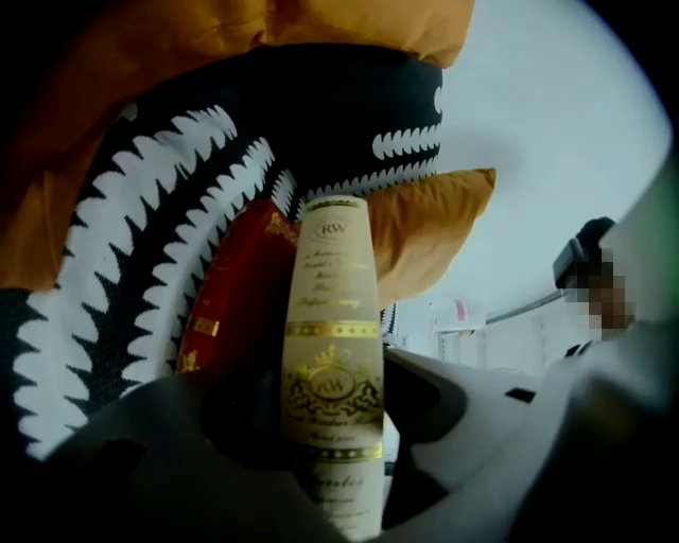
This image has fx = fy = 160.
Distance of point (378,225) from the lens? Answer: Looks like 23.4 centimetres.
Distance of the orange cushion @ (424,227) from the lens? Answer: Looks like 23.3 centimetres.
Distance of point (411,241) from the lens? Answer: Looks like 24.7 centimetres.
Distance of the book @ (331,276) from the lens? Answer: Looks like 9.9 centimetres.
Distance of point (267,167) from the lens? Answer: Looks like 18.4 centimetres.
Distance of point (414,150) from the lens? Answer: Looks like 23.2 centimetres.
